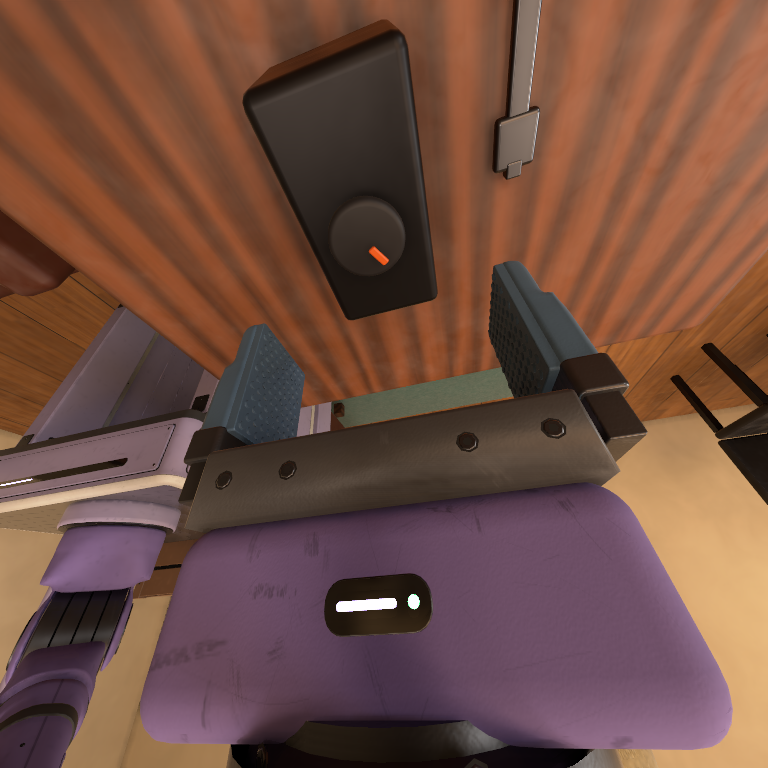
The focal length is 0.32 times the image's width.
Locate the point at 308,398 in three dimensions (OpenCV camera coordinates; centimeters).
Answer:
(-15.3, 2.9, 57.3)

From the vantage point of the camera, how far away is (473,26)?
20.1 cm

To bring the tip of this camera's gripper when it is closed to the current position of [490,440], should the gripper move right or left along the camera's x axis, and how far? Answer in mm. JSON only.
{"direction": "right", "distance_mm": 23}

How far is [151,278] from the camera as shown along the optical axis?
0.339 m

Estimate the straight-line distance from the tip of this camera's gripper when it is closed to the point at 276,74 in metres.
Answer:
0.172

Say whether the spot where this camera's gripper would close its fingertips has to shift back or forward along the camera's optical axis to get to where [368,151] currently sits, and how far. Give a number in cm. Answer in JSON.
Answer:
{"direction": "forward", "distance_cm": 5.3}

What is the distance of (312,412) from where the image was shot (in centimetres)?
113.8

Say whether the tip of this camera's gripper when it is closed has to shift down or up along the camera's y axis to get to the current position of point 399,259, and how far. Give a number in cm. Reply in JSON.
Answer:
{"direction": "up", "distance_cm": 8.3}

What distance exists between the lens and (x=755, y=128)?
260 millimetres

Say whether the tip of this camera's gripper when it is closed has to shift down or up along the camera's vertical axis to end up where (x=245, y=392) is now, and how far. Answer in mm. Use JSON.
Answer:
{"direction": "down", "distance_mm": 28}

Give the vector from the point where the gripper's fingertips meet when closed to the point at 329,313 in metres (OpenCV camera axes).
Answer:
(-0.077, -0.075, 0.271)

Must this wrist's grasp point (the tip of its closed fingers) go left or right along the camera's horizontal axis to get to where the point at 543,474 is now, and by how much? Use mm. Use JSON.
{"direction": "right", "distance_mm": 31}

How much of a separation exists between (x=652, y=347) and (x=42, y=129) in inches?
100.39

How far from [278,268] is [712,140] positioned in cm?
45.2

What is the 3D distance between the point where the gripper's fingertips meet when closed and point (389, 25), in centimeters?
18.0

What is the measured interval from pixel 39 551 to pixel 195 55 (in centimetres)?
345.6

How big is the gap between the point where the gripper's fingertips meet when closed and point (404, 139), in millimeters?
140

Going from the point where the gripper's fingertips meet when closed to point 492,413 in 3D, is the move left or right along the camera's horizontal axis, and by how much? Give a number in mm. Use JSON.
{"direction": "right", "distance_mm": 25}

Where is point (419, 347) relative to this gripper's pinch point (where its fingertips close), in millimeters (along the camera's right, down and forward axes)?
(60, -36, 343)

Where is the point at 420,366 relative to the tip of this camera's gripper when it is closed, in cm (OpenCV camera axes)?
(6.7, -0.7, 38.4)
